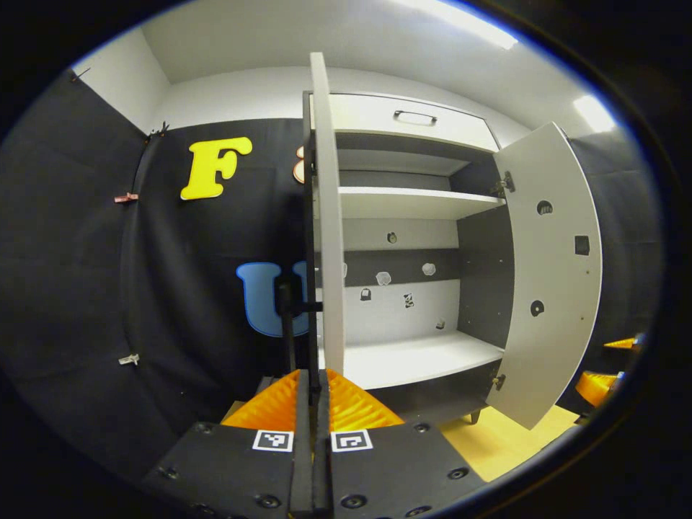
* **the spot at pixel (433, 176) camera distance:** 70.7 cm
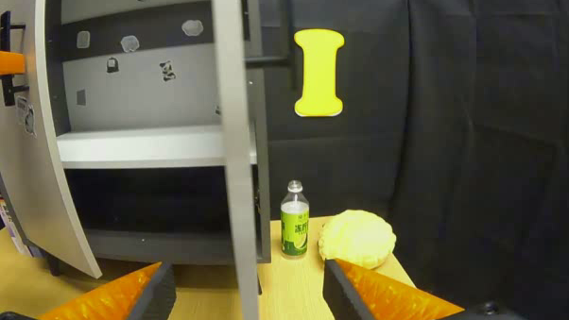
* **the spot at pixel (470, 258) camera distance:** 41.2 cm
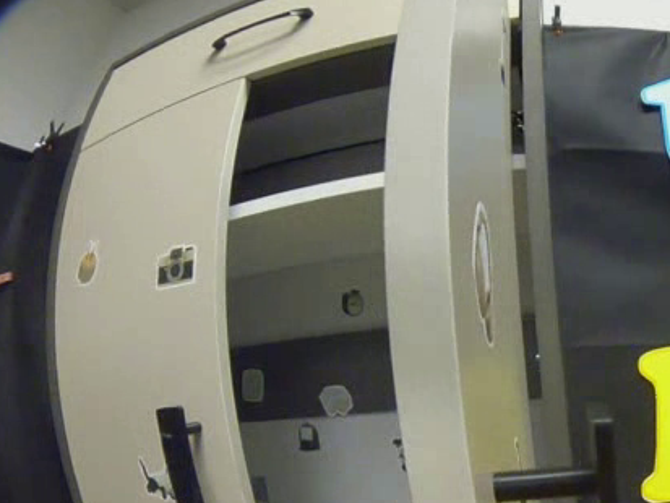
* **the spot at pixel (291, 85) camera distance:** 27.1 cm
